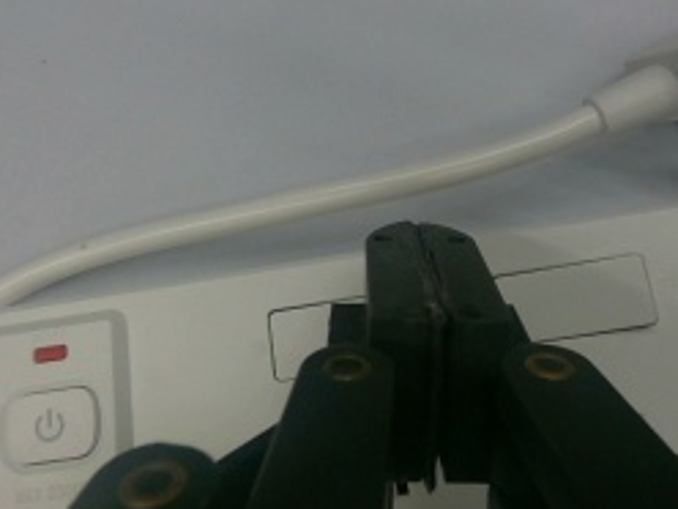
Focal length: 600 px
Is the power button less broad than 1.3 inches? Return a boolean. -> True
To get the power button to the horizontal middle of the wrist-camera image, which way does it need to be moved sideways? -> Right.
